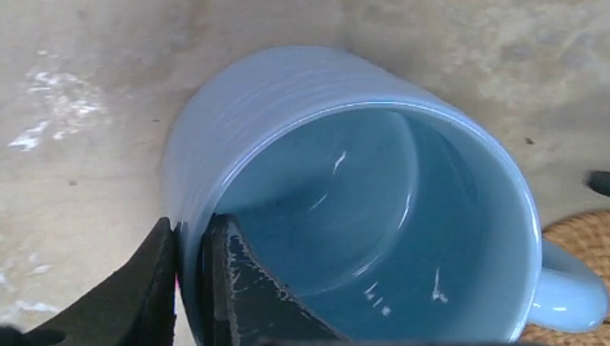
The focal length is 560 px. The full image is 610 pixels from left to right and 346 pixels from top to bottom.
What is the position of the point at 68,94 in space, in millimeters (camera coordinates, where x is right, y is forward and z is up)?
(-86, 190, 28)

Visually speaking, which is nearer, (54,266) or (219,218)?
(219,218)

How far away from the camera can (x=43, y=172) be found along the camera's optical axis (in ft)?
0.643

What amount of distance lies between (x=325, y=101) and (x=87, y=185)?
0.383 ft

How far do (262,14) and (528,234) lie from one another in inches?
4.46

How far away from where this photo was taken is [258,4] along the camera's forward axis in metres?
0.197

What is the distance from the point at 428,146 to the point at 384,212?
1.09 inches

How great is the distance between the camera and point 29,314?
8.26 inches

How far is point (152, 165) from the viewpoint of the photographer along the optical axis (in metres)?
0.205

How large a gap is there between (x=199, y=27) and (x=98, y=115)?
49mm

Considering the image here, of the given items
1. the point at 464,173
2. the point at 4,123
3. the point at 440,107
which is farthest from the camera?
the point at 4,123

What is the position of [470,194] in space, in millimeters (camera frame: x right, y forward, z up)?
(46, 165, -6)

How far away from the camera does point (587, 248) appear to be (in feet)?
0.835

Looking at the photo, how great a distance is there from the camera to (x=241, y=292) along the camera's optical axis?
94 millimetres

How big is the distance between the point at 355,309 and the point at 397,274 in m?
0.017

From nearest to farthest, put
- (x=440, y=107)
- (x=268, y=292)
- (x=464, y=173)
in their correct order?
(x=268, y=292) → (x=440, y=107) → (x=464, y=173)

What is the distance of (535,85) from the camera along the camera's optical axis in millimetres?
232

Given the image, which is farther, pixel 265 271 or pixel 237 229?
pixel 237 229

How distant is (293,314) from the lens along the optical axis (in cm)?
8.5

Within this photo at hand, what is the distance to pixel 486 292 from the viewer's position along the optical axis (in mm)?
161

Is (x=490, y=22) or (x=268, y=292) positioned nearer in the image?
(x=268, y=292)

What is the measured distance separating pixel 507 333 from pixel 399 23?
0.114 m

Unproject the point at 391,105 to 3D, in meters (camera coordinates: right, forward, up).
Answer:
(0.019, 0.127, 0.015)
